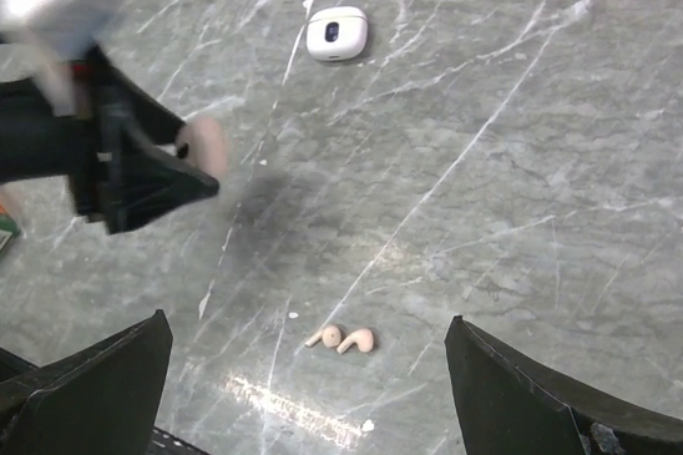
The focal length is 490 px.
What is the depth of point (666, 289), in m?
0.328
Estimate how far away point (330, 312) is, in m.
0.400
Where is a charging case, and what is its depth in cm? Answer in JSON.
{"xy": [337, 31], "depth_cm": 42.0}
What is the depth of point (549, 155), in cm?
36.8
